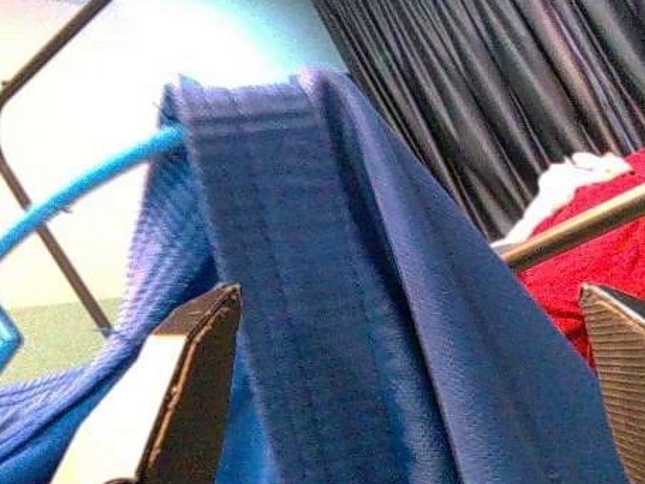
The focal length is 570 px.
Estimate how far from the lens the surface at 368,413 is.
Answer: 0.117 m
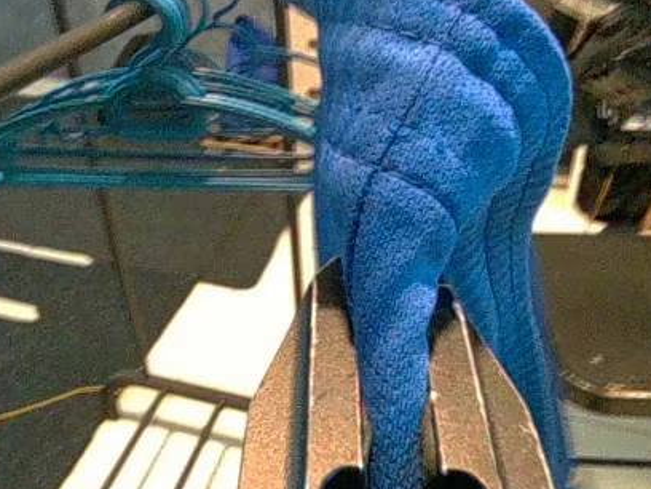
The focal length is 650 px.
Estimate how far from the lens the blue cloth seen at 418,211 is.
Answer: 0.080 m
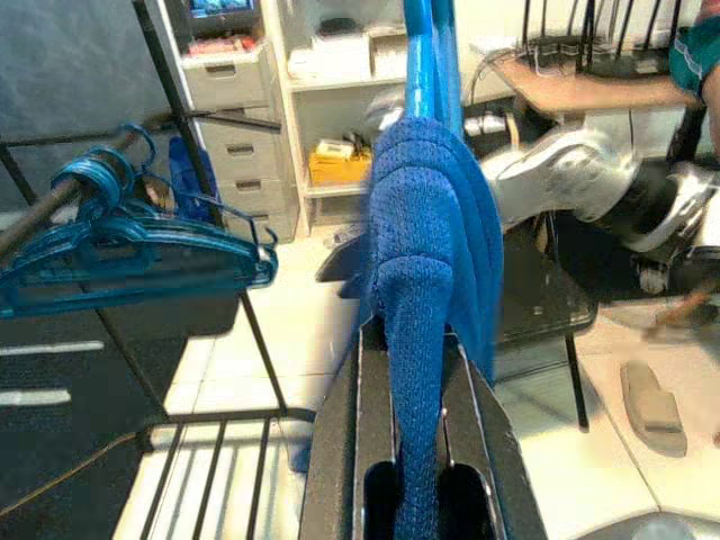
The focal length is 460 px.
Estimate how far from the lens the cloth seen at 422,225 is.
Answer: 0.089 m
